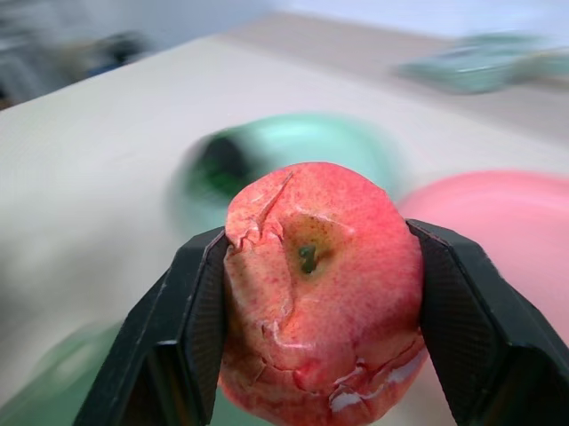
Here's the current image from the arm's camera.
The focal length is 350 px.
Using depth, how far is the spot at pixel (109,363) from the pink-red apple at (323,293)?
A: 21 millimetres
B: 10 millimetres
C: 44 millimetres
C
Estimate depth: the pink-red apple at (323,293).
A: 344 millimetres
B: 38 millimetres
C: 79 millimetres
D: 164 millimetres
C
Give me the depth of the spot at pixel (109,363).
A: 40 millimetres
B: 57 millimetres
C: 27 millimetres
B
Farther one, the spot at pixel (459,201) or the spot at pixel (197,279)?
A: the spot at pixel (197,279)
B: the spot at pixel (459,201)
B
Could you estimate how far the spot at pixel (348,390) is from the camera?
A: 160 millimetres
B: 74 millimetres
B
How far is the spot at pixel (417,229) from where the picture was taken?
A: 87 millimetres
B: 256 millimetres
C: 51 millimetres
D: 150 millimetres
A
